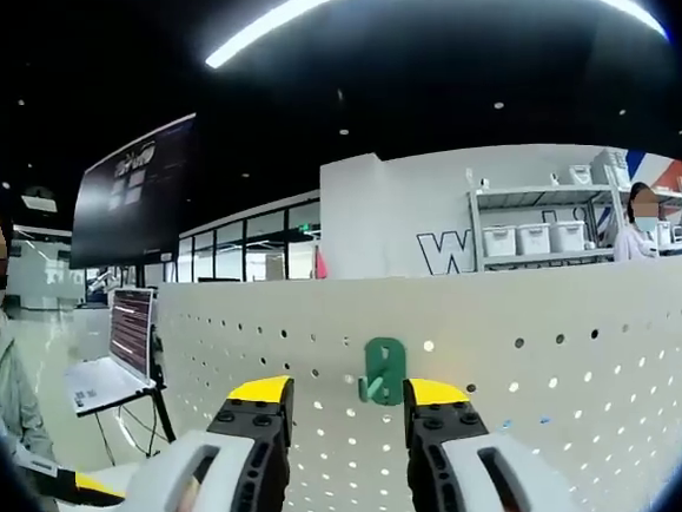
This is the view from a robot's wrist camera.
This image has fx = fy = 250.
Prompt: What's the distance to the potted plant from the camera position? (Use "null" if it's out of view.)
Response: null

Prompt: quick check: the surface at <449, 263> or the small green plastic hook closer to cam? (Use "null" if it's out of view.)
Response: The small green plastic hook.

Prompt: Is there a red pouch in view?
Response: No

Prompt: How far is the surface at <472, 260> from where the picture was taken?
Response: 227.7 cm or so.

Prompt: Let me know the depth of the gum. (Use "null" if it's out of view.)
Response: null

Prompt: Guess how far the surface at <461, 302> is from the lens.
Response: Approximately 12.0 cm.

